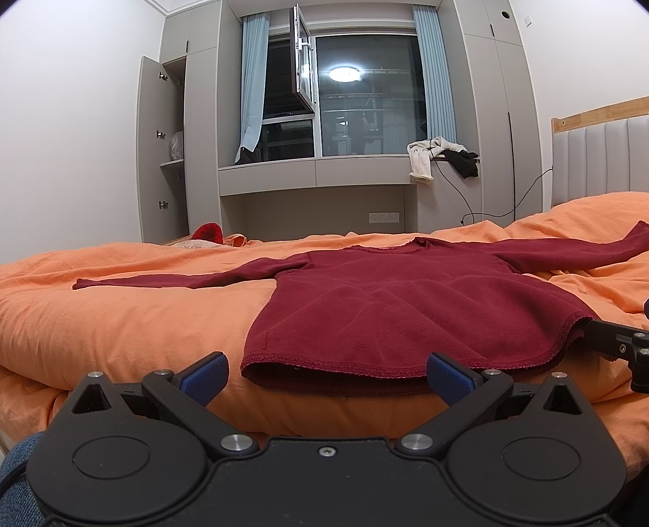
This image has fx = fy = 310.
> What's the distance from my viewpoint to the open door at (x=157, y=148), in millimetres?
2105
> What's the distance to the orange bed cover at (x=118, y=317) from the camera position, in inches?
12.1
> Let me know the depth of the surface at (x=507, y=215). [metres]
1.966
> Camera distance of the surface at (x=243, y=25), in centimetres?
224.0
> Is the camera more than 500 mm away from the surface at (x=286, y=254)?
Yes
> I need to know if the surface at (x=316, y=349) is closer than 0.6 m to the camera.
Yes
